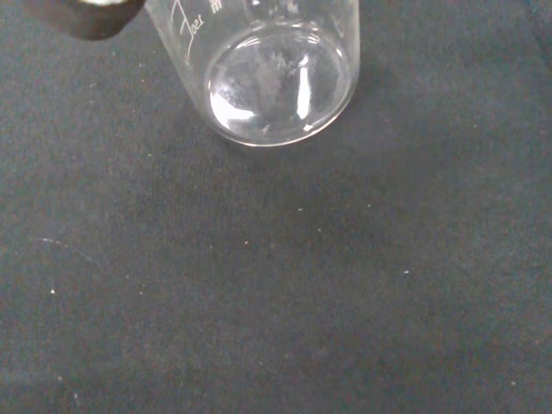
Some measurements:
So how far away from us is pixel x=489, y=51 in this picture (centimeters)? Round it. 19 centimeters
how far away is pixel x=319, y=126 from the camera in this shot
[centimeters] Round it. 18 centimeters
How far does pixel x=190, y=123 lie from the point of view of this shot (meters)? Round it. 0.20 meters
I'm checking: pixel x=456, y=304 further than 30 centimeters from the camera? No
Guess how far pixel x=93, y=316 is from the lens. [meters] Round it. 0.17 meters
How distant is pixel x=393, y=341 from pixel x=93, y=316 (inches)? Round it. 4 inches
